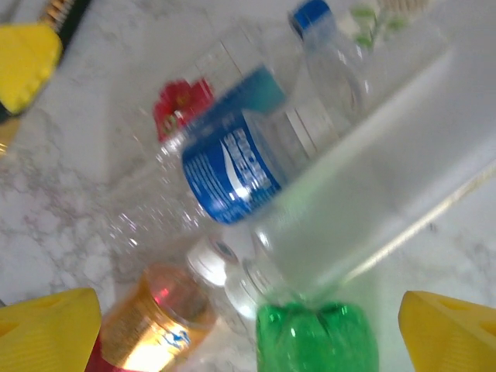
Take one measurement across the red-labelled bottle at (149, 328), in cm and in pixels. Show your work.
True size ≈ 5.0 cm
Opposite edges: (120, 302), (183, 357)
Size in pixels = √((183 − 120)² + (357 − 302)²) = 84 px
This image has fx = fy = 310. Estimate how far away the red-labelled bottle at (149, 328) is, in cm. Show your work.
Distance from the camera = focal length × true size / size in pixels = 310 × 5.0 / 84 = 18.5 cm
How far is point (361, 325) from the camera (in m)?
0.144
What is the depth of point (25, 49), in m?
0.208
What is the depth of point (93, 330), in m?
0.091
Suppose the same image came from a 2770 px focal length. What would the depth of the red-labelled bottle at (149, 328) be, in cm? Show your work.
Distance from the camera = focal length × true size / size in pixels = 2770 × 5.0 / 84 = 164.9 cm
